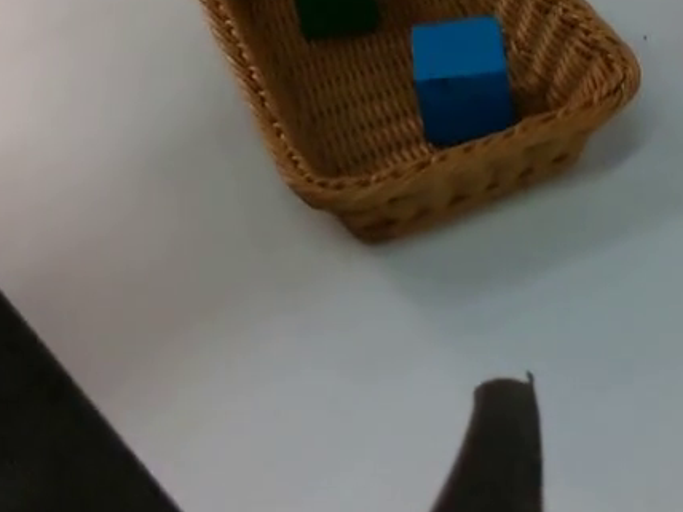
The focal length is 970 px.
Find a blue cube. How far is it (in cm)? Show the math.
Pixel: (460, 67)
Opposite edges: (415, 88), (508, 73)
Size in pixels = √((508 - 415)² + (88 - 73)²) = 94 px
True size ≈ 5.0 cm
Depth = focal length × true size / size in pixels = 970 × 5.0 / 94 = 51.6 cm
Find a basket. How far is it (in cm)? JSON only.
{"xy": [332, 102], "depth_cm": 58.5}
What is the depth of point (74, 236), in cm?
53.3
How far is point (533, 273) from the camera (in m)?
0.498
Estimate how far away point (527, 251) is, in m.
0.508
